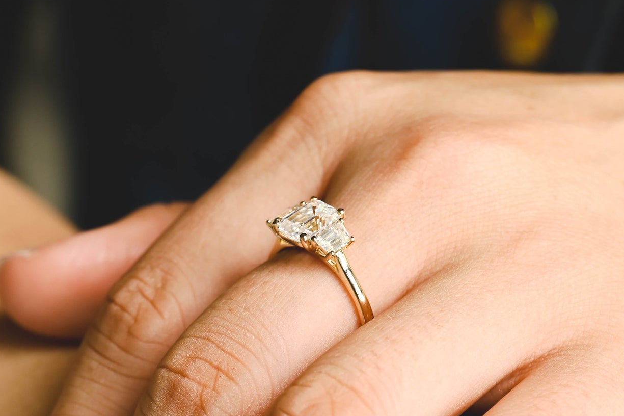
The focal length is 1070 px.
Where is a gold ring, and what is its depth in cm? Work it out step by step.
Pixel: (322, 243)
Edge pixels: (293, 207), (371, 319)
Apparent span = sqrt((371 - 293)^2 + (319 - 207)^2) = 136 px
True span: about 2.0 cm
Depth = focal length * true span / apparent span = 1070 * 2.0 / 136 = 15.7 cm
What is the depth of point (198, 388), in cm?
15.0
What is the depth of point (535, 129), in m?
0.18
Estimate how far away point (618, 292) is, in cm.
16.2
